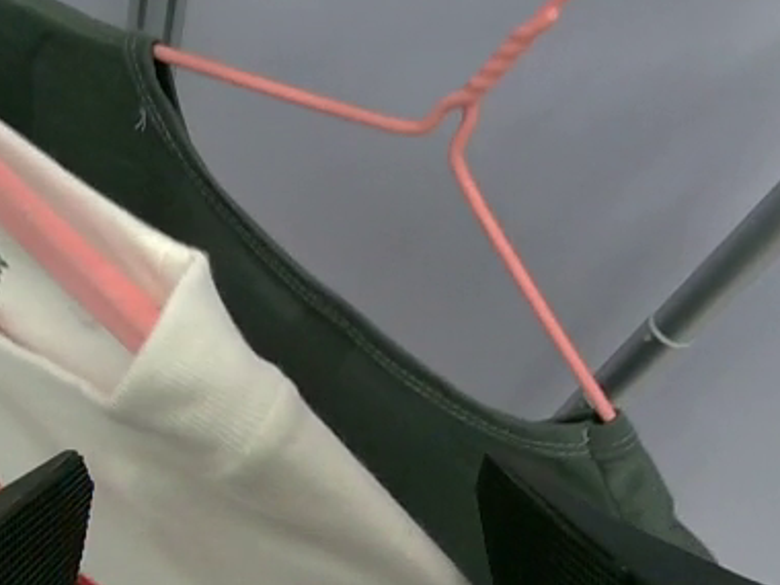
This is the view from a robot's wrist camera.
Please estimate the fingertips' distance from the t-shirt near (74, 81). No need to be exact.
about 179 millimetres
